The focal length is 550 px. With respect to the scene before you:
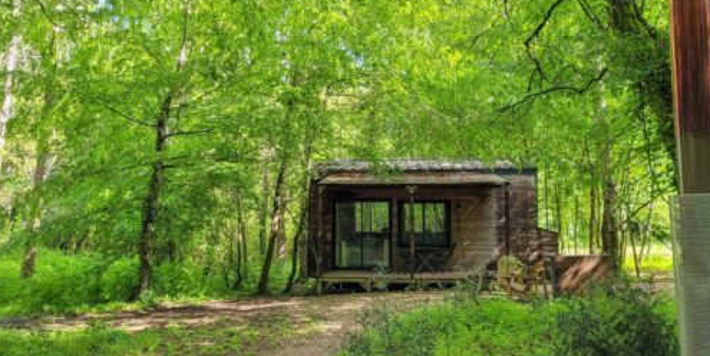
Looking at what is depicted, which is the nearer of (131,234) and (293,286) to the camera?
(131,234)

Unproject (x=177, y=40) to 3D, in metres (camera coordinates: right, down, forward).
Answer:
(-3.66, -2.82, 11.39)

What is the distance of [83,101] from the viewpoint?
30.6 ft

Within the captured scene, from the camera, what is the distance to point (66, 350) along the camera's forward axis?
674 cm

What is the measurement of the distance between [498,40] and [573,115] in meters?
2.05

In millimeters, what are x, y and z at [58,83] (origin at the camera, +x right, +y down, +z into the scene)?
(-4753, -1502, 8798)

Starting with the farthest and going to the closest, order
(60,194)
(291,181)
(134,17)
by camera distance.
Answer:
(291,181)
(60,194)
(134,17)

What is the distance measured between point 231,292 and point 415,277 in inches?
190

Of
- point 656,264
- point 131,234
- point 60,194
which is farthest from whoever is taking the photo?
point 656,264

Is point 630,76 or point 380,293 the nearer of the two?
point 630,76

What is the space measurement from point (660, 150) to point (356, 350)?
3.48 m

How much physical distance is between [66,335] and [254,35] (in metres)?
5.05

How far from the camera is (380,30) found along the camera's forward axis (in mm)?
12505

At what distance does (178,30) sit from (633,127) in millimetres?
8711

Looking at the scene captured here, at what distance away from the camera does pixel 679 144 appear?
4.12 feet

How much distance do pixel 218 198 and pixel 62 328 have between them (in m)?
5.40

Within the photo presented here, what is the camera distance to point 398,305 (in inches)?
412

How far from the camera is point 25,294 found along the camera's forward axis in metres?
12.4

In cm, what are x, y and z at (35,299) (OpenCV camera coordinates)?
(-710, 269, 1206)

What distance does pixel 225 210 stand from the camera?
13246 millimetres

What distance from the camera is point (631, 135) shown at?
6.74 meters

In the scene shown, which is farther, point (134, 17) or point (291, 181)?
point (291, 181)

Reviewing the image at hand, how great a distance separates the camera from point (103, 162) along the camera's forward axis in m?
10.9
